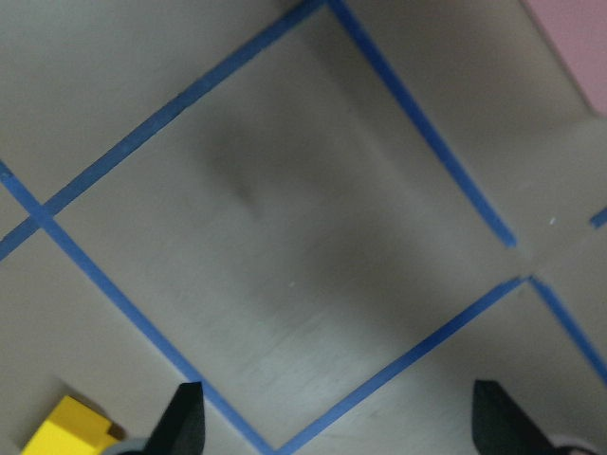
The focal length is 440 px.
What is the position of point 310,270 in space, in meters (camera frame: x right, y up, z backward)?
(0.002, -0.031, -0.304)

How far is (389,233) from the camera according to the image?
0.303 meters

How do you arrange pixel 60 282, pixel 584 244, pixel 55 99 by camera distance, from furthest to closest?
pixel 584 244 → pixel 60 282 → pixel 55 99

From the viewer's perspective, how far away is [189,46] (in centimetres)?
27.1

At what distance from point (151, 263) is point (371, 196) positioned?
15.5cm

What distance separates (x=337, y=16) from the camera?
0.904 ft

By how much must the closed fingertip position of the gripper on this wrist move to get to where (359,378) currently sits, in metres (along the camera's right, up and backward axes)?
(0.026, -0.053, -0.161)

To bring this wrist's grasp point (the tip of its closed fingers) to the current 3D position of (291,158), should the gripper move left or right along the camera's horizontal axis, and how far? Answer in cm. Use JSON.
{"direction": "left", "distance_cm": 2.2}

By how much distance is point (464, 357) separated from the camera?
324mm

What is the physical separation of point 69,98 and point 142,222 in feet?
0.288

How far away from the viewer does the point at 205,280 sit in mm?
300

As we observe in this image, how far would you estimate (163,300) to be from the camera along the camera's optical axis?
30.0 cm

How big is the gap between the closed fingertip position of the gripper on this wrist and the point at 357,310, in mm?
153

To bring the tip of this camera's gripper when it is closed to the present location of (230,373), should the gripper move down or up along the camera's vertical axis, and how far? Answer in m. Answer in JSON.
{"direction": "down", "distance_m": 0.047}

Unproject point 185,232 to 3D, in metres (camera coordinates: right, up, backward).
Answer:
(-0.082, -0.004, -0.293)

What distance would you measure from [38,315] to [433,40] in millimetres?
319

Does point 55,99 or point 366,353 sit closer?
point 55,99

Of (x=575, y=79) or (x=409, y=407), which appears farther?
(x=409, y=407)

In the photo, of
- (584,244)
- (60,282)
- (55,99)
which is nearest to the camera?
(55,99)

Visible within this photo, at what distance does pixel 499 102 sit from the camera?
293 mm

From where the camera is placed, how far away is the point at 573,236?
0.314m

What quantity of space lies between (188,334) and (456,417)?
0.211 meters

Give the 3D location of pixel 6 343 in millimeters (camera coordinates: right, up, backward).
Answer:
(-205, -80, -296)

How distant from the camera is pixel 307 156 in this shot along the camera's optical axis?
290mm

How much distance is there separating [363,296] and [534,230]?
13.0 centimetres

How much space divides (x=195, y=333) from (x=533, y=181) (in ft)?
0.844

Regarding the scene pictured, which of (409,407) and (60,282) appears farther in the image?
(409,407)
